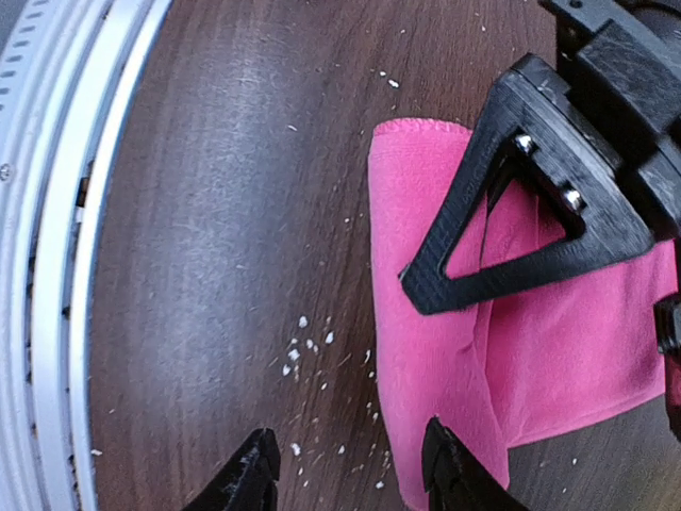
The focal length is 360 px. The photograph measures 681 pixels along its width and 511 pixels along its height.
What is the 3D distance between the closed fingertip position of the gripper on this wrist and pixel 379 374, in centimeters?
3.9

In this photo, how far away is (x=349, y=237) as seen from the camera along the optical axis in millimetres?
152

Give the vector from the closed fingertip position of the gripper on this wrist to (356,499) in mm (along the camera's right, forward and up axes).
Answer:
(4, 58, -68)

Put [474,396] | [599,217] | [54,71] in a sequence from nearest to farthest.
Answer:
[599,217], [474,396], [54,71]

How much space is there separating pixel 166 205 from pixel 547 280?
15.1 centimetres

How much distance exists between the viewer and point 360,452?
0.496 ft

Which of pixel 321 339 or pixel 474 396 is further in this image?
pixel 321 339

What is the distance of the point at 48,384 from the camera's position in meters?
0.140

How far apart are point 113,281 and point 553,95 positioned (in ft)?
0.614

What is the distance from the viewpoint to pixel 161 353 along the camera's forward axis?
0.479 ft

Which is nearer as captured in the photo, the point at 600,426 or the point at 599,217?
the point at 599,217

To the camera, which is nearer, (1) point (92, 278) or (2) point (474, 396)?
(2) point (474, 396)

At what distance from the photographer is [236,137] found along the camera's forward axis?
0.492ft

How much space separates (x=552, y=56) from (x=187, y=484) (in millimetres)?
303

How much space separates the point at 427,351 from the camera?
0.385ft

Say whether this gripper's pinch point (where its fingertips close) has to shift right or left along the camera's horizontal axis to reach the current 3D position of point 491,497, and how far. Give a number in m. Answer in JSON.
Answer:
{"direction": "right", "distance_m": 0.027}

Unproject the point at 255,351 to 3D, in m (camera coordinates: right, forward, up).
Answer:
(-0.039, 0.149, -0.042)

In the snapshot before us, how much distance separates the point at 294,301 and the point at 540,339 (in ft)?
0.363

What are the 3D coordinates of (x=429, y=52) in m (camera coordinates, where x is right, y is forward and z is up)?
(0.041, 0.156, 0.099)

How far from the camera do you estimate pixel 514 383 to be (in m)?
0.140

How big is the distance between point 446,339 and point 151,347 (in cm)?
12.7

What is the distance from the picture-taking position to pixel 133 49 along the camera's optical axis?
0.480 ft

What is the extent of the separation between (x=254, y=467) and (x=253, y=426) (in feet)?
0.284

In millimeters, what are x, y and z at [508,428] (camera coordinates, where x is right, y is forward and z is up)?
(73, 139, -79)

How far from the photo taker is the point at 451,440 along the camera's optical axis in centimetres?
8.1

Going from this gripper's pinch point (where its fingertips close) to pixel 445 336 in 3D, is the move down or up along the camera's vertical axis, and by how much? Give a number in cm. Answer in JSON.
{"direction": "up", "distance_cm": 2.6}

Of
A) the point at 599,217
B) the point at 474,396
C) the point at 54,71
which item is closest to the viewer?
the point at 599,217
